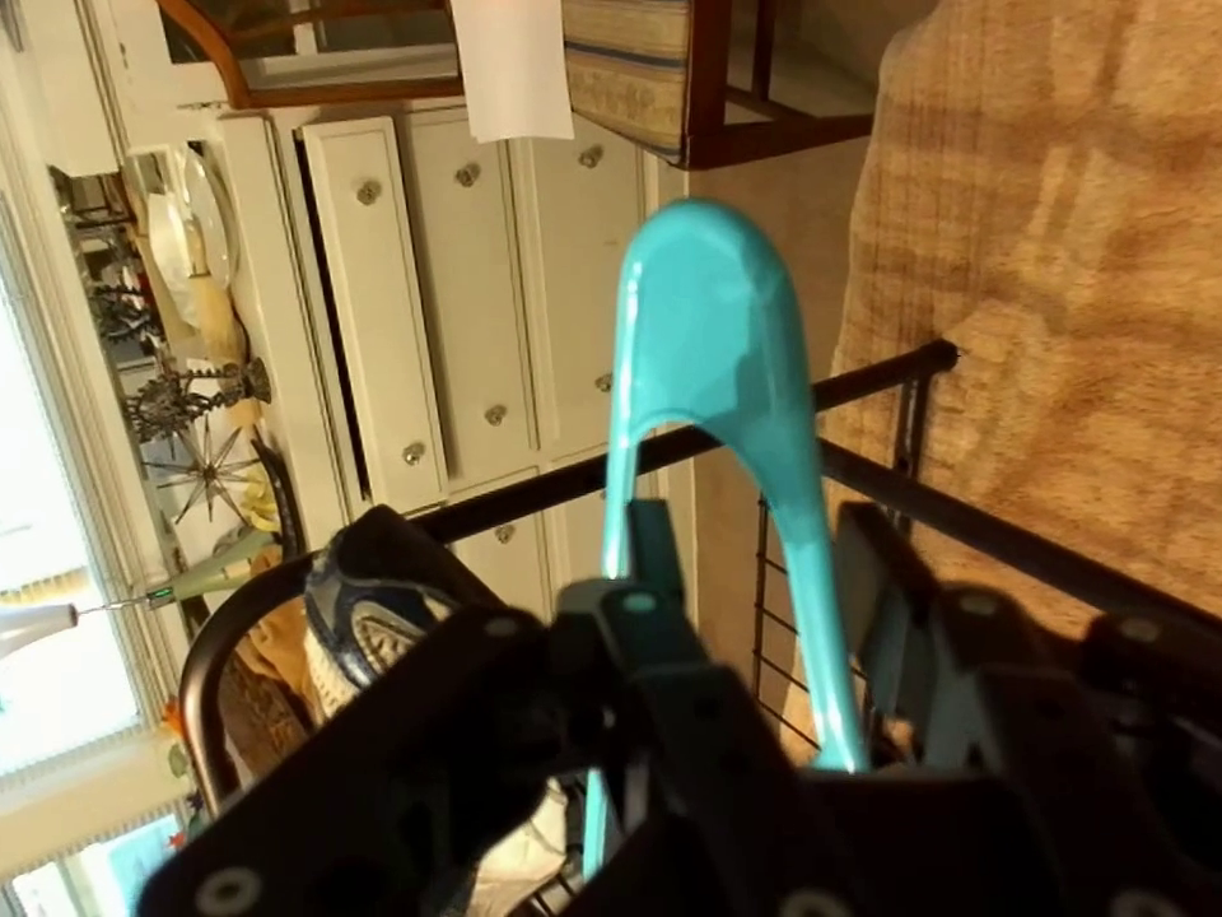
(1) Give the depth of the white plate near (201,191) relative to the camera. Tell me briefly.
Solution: It's about 152.2 centimetres away.
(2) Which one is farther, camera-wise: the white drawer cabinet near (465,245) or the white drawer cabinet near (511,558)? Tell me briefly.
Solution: That's the white drawer cabinet near (511,558).
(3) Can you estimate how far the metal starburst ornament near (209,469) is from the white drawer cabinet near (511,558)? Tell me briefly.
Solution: Estimated: 61.6 centimetres.
